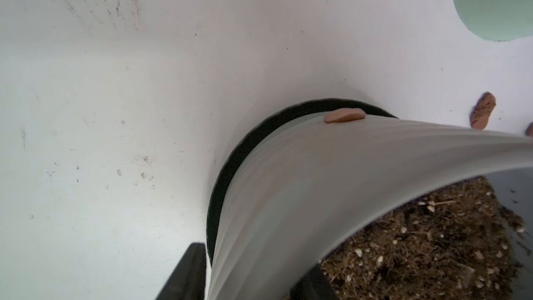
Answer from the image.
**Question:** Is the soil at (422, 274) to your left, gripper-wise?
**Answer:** no

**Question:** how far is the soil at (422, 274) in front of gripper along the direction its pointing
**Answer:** ~31mm

